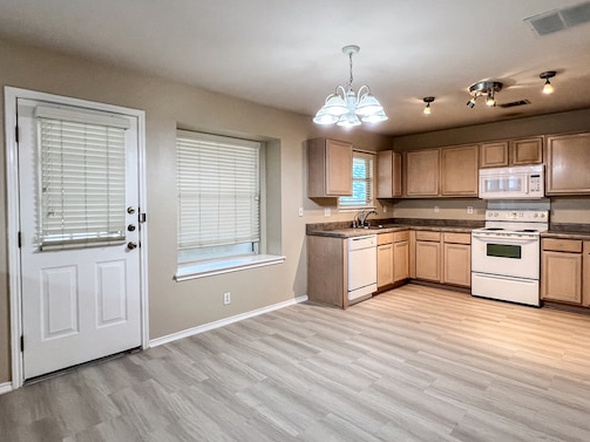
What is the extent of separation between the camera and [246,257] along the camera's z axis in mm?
4483

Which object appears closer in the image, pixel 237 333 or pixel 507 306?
pixel 237 333

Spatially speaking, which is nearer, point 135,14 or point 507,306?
point 135,14

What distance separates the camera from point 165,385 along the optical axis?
264 cm

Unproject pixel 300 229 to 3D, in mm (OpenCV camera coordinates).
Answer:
(85, 101, 4687)

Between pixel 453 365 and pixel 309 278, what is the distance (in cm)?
225

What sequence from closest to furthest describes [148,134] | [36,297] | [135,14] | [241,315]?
1. [135,14]
2. [36,297]
3. [148,134]
4. [241,315]

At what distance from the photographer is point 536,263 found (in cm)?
426

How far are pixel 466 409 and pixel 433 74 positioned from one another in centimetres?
271

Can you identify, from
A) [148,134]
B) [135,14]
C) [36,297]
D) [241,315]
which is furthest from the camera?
[241,315]

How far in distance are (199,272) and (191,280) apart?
0.37 feet

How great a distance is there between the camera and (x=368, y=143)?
5758 millimetres

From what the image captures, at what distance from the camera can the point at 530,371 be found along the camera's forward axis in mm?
2718

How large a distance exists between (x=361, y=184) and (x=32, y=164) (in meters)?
4.36

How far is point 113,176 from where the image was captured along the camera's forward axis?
3.04 metres

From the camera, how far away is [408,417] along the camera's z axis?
2179 mm

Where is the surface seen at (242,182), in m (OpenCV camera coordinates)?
(-0.65, -0.49, 4.40)

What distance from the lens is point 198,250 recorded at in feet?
13.4

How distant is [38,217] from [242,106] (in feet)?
7.29

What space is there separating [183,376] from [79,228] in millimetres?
1444

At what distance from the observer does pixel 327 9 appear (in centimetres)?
208

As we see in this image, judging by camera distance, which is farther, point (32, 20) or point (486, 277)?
point (486, 277)

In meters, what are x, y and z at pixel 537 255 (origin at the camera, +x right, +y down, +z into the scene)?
(2.99, 0.41, 4.25)
